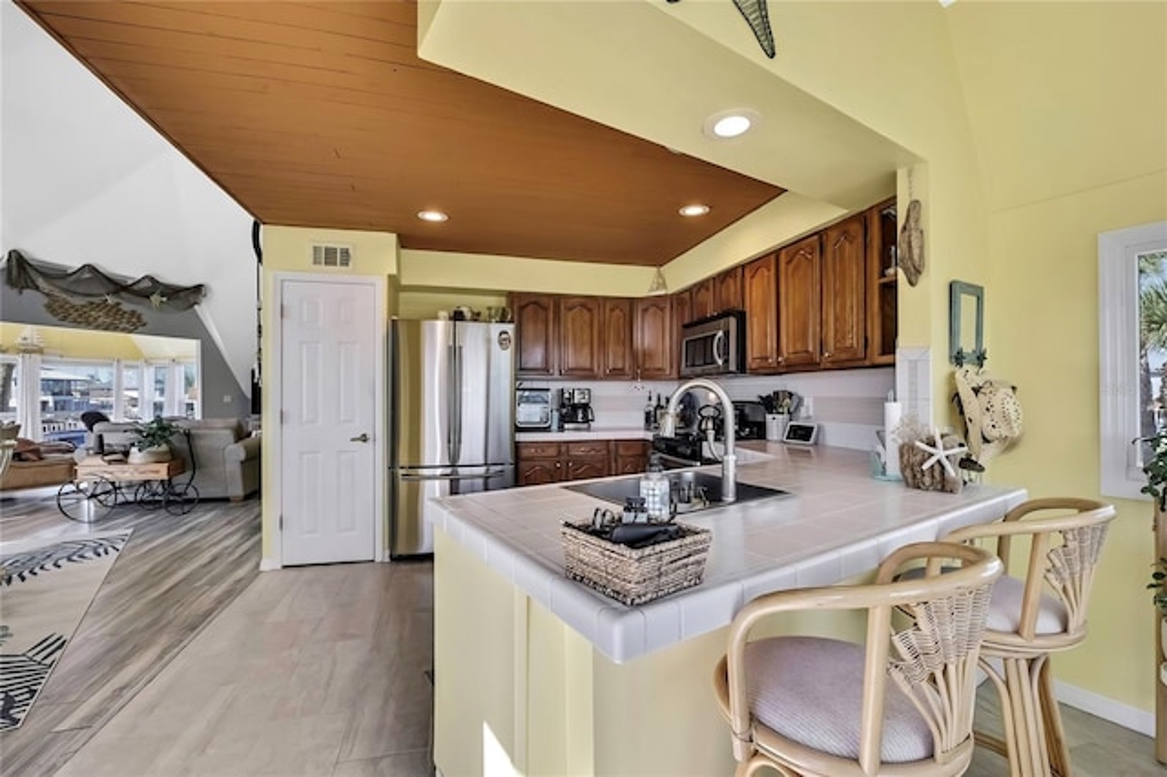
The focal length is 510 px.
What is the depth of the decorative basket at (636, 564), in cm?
86.5
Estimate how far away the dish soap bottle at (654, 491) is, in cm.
114.2
